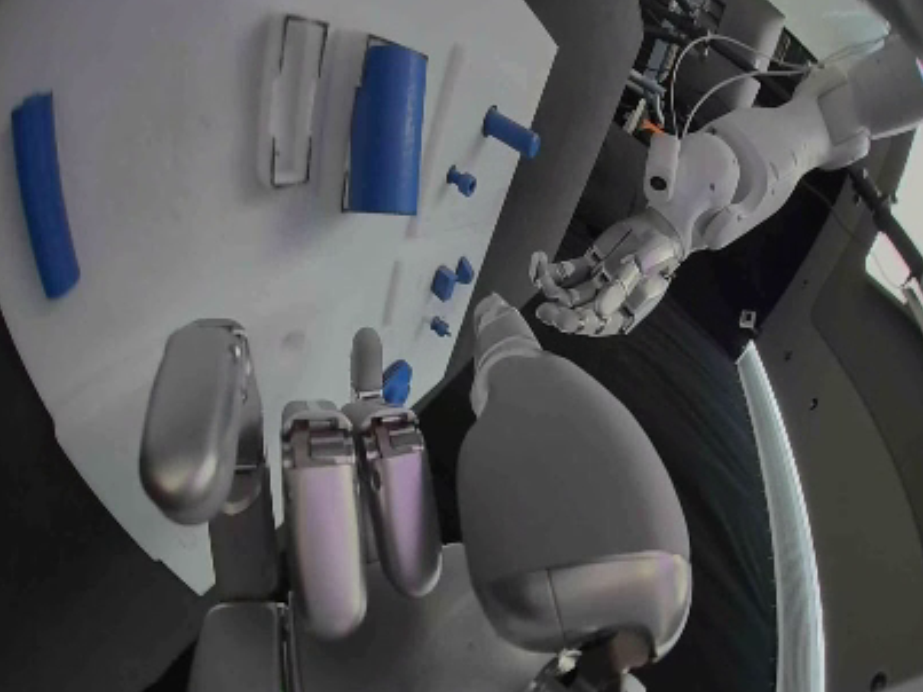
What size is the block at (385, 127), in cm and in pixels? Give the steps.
Physical span: about 5.9 cm
Edges: (380, 211), (392, 42)
Span in pixels = sqrt((392 - 380)^2 + (211 - 42)^2) = 169 px
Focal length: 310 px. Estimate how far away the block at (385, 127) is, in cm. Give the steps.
Distance = focal length * physical span / span in pixels = 310 * 5.9 / 169 = 10.8 cm
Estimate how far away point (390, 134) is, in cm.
11.4
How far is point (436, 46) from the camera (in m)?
0.14
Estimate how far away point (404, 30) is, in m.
0.12
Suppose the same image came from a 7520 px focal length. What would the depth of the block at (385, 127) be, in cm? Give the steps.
Distance = focal length * physical span / span in pixels = 7520 * 5.9 / 169 = 262.5 cm
